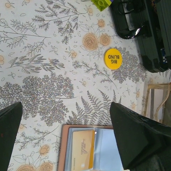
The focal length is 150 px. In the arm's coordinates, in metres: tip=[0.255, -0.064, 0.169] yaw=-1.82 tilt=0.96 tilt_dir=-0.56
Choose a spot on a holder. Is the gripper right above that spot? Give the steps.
Holder: at (67, 142)
Spot straight below the gripper: (34, 98)
Error right in the picture ~ 0.065 m
Error up in the picture ~ -0.091 m
Picture right, in the arm's axes = (cos(yaw), sin(yaw)) = (cos(-1.82), sin(-1.82)) = (-0.247, -0.969)
Picture up, in the arm's axes = (-sin(yaw), cos(yaw)) = (0.969, -0.247)
Move = error right * picture right + error up * picture up = 0.065 * (-0.247, -0.969) + (-0.091) * (0.969, -0.247) = (-0.104, -0.041) m
Goal = tip + move = (0.255, -0.064) + (-0.104, -0.041) = (0.151, -0.105) m
Distance to move = sqrt((-0.104)**2 + (-0.041)**2) = 0.112 m
Lined up (within 0.02 m)? 0.112 >= 0.02, so no
